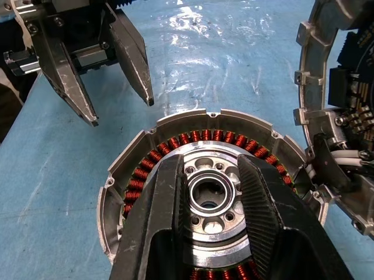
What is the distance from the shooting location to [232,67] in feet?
0.68

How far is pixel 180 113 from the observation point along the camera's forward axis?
0.12 meters

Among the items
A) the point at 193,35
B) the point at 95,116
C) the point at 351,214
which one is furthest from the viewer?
the point at 193,35

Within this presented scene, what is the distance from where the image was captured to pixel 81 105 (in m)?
0.11

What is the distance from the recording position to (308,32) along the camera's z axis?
8.9 centimetres

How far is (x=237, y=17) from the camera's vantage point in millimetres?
268

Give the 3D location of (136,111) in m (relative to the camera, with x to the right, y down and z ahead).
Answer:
(-0.038, -0.023, 0.182)

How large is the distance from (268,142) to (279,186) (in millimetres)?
47

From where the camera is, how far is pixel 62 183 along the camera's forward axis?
14.7 centimetres

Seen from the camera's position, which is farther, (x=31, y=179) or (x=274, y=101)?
(x=274, y=101)

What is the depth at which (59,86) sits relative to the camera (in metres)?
0.11

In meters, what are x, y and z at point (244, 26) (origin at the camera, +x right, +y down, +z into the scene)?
(0.066, -0.126, 0.253)

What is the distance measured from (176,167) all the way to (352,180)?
6.1 cm

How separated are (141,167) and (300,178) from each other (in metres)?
0.07

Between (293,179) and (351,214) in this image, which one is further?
(293,179)

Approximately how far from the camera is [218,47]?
231mm

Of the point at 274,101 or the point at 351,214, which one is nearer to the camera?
the point at 351,214

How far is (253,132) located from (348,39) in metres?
0.06

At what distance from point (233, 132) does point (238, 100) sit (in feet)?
0.21

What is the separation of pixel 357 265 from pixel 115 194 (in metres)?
0.12

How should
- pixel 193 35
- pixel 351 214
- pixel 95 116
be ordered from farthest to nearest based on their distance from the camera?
1. pixel 193 35
2. pixel 95 116
3. pixel 351 214

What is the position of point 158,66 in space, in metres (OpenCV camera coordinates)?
(-0.025, -0.070, 0.218)

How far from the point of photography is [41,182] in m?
0.15
